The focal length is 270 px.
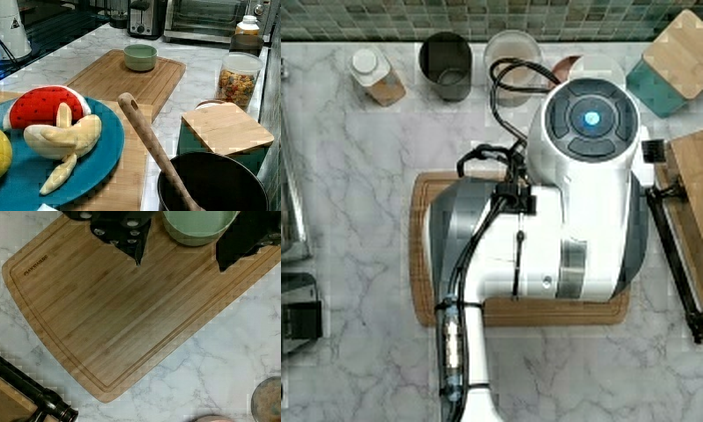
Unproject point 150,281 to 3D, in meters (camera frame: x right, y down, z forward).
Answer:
(0.016, -0.057, 0.442)

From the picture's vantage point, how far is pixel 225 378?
0.435m

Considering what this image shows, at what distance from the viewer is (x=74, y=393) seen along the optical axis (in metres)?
0.436

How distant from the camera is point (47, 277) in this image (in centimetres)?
44.3

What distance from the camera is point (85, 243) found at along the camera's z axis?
17.71 inches

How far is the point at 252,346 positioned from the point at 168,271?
0.179 meters

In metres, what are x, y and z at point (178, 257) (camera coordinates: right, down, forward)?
(0.062, -0.097, 0.446)

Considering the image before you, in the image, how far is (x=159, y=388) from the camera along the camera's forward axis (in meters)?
0.435

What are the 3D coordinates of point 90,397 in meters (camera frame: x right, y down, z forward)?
(-0.081, 0.131, 0.436)

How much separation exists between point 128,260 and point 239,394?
0.275m

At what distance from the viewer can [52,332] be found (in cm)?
43.4

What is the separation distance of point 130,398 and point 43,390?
0.142m

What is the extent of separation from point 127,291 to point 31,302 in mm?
159

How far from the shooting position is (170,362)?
17.28 inches

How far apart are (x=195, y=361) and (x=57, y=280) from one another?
259 mm

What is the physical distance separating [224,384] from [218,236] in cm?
23.2

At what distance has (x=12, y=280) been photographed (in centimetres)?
44.3

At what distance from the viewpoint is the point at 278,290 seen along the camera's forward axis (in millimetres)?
448
